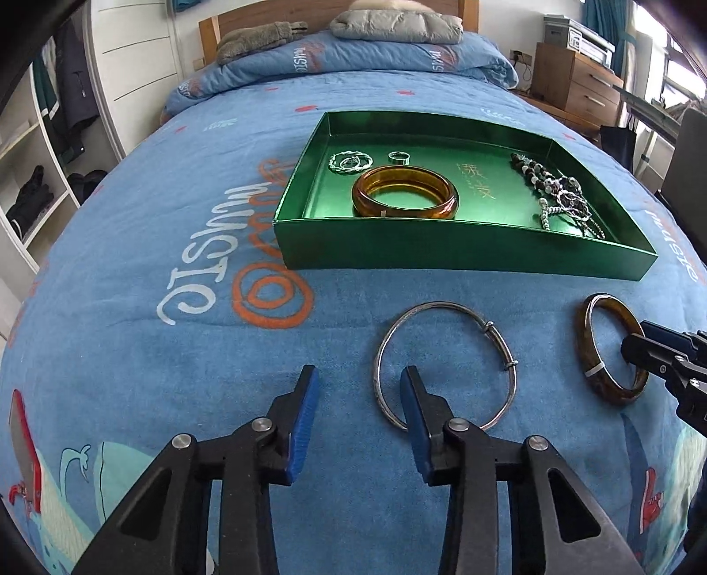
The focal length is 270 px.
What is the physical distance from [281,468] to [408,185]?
0.203 m

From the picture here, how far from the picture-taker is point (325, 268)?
0.156 metres

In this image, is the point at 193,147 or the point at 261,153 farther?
the point at 193,147

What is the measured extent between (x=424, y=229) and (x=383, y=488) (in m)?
0.122

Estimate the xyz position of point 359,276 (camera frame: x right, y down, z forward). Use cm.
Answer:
(0.0, -1.4, 15.2)

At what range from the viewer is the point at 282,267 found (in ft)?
0.520

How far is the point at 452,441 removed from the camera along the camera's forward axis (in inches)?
2.76

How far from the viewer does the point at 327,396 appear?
0.117 metres

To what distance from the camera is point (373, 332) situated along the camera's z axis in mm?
133

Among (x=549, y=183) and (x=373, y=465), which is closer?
(x=373, y=465)

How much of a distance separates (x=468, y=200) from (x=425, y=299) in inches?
4.25

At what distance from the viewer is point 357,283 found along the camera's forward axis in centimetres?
15.0

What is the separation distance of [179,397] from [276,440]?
3.34 inches

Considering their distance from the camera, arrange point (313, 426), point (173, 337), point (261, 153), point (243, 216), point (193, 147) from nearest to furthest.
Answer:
point (313, 426) → point (173, 337) → point (243, 216) → point (261, 153) → point (193, 147)

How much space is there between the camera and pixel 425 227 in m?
0.131

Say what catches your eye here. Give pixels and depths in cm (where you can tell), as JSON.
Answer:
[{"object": "glossy dark brown bangle", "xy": [612, 349]}, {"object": "matt blue cloth bedspread", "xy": [176, 221], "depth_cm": 20.5}, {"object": "green tray", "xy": [465, 247], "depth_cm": 13.9}, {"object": "thin polished metal bangle", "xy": [447, 362]}]

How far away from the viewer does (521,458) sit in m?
0.061

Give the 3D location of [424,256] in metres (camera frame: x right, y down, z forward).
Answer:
(0.036, -0.025, 0.146)
